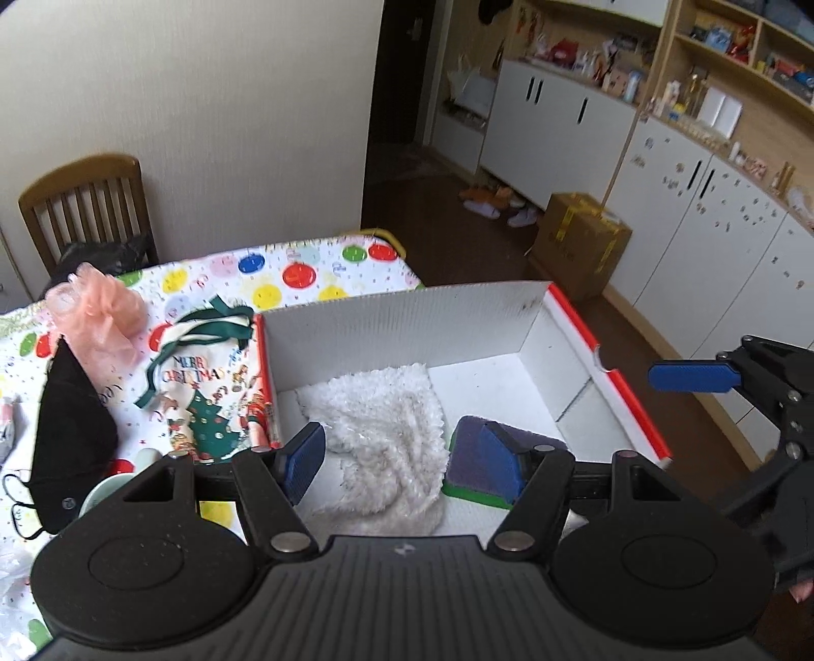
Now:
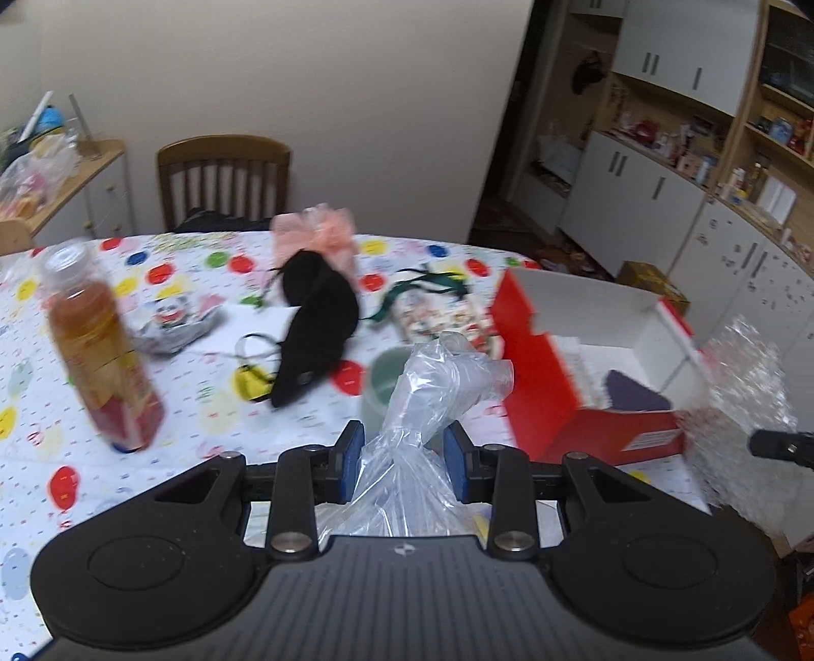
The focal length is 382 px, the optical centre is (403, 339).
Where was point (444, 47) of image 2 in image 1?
out of view
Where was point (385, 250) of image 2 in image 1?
[186, 281]
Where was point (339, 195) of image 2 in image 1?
[202, 189]
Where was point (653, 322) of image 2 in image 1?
[542, 321]
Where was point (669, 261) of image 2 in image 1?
[604, 187]
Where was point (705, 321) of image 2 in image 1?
[652, 250]
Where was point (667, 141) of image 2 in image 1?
[588, 59]
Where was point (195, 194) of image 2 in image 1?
[65, 229]
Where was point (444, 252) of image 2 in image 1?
[260, 263]
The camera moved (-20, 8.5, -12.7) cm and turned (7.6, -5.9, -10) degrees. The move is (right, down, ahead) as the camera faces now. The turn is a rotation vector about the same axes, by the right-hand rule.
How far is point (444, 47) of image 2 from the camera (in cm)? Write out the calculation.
Match in image 1: out of view, so can't triangulate
Estimated depth ≈ 95.6 cm
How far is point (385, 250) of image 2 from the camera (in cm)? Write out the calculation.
Match in image 1: (186, 281)
Lens distortion: too large to triangulate
Estimated depth ≈ 60.7 cm
